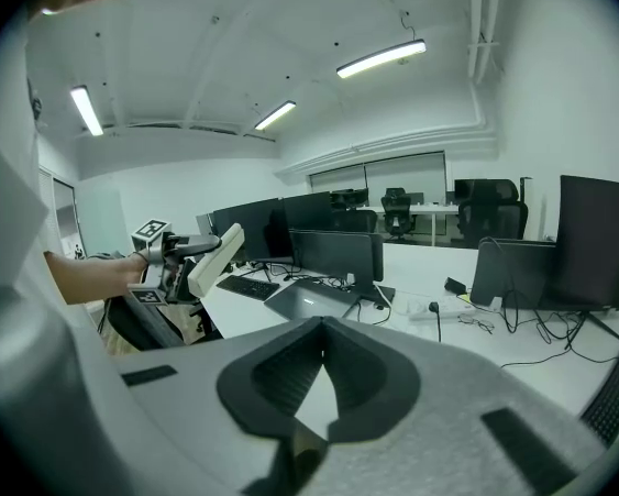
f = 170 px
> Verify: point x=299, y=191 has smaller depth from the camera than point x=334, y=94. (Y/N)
N
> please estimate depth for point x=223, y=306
0.8 metres from the camera.
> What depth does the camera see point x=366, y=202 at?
Depth: 3.9 metres.
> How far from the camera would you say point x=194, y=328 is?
It's 1.7 metres away.
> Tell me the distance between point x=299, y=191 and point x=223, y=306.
Just about 4.8 metres.
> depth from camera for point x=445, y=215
It's roughly 2.6 metres from the lens.
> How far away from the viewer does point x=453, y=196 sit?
Maybe 2.3 metres.
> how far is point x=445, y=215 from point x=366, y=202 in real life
I get 1.8 metres.
